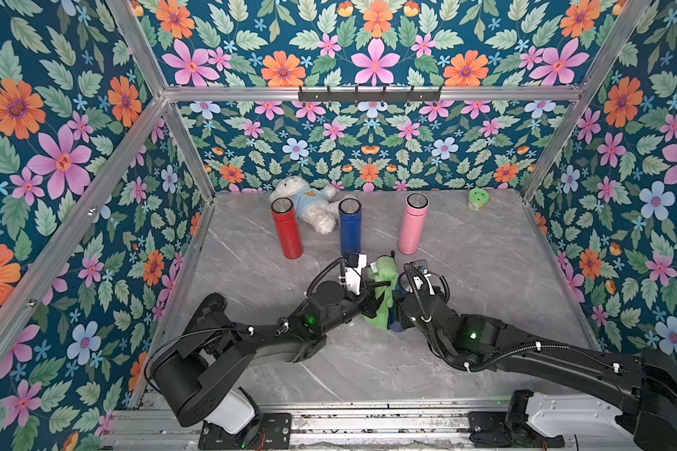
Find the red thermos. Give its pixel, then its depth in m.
(285, 214), 0.890 m
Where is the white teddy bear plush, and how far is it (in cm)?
(314, 206), 107.8 cm
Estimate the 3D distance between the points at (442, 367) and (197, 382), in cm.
61.3
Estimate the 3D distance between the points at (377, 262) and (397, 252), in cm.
24.3
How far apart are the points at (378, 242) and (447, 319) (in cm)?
52.1
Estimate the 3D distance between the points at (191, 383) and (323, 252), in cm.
64.1
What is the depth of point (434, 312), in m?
0.566
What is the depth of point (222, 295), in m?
0.965
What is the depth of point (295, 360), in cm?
62.7
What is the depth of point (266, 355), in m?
0.538
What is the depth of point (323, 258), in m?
1.049
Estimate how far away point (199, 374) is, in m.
0.449
